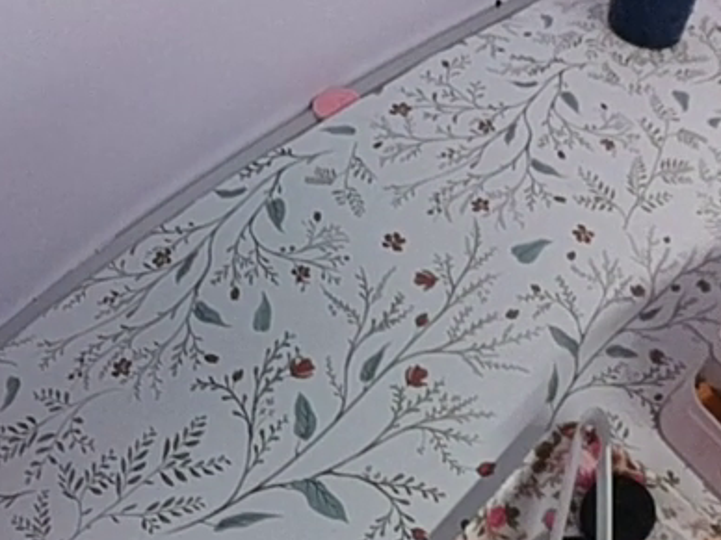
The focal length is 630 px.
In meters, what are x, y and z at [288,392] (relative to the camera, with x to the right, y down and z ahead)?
(-0.046, 0.078, 0.397)

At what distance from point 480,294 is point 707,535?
219 mm

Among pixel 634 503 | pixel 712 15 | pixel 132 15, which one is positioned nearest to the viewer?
pixel 634 503

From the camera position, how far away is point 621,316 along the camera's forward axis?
1.354 feet

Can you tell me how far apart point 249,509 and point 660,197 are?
38.8 centimetres

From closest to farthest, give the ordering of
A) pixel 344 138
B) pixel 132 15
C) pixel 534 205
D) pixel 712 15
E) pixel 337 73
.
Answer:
1. pixel 132 15
2. pixel 534 205
3. pixel 344 138
4. pixel 337 73
5. pixel 712 15

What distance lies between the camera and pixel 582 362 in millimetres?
396

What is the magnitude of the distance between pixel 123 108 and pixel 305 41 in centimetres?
16.9

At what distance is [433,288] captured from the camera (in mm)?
435

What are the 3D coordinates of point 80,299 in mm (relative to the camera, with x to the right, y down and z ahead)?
(-212, 19, 449)

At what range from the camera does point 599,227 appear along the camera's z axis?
458mm

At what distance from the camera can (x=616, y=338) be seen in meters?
0.404

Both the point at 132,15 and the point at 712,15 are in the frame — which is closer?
the point at 132,15

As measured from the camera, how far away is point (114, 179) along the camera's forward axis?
18.27 inches

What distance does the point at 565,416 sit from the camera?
0.375 metres

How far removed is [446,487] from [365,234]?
0.195 meters

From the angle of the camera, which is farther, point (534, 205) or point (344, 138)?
point (344, 138)

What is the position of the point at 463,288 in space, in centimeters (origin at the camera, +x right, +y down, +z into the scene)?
(7.1, 1.3, 43.4)

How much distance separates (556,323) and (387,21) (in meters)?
0.331

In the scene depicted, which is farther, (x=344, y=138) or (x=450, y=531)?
(x=344, y=138)

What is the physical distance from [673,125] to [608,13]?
0.169 meters

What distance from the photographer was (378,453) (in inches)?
14.57

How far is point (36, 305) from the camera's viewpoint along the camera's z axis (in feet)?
1.485
